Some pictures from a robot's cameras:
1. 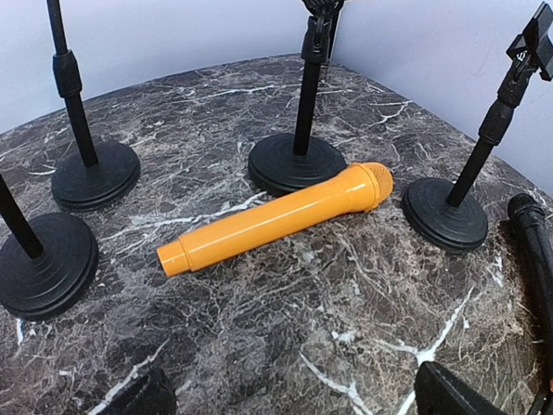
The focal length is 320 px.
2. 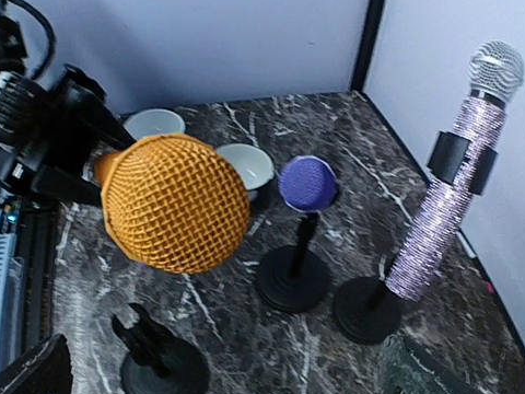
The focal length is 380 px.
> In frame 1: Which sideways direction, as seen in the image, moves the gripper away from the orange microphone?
left
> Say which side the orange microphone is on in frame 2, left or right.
left
